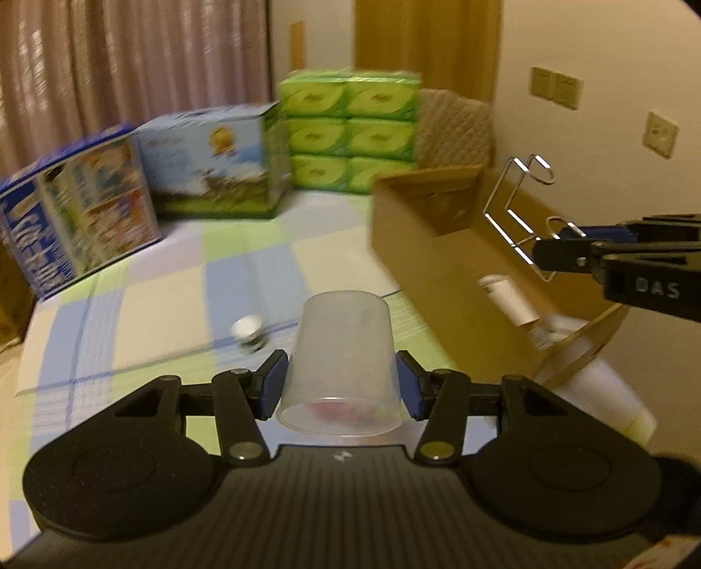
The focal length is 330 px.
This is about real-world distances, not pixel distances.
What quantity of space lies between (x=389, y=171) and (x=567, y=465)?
24.64 inches

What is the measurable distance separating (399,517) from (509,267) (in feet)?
1.722

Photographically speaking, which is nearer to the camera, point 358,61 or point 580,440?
point 580,440

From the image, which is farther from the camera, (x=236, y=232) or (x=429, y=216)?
(x=236, y=232)

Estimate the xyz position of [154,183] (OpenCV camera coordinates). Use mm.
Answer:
(-367, -184, 546)

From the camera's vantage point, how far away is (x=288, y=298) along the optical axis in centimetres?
44.4

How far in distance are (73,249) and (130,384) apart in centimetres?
28.9

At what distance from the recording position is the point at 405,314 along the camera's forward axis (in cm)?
42.5

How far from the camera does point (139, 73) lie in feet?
3.310

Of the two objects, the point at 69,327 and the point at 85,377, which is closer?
the point at 85,377

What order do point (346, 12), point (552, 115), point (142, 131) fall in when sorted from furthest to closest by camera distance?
point (552, 115)
point (346, 12)
point (142, 131)

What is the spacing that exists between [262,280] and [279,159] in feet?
0.866

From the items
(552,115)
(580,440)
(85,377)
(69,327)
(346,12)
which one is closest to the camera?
(580,440)

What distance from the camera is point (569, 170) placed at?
0.712 meters

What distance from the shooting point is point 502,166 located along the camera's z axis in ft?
3.081

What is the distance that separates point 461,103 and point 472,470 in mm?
936

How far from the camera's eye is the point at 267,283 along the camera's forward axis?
0.467 m

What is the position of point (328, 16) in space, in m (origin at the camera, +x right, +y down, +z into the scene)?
(-0.036, -0.696, 0.666)

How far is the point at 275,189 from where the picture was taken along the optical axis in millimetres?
600

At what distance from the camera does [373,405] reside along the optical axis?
11.9 cm

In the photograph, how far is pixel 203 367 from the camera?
35.3 cm

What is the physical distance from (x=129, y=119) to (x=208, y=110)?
94.0 centimetres

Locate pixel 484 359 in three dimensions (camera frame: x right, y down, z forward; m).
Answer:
(0.138, 0.079, 0.289)
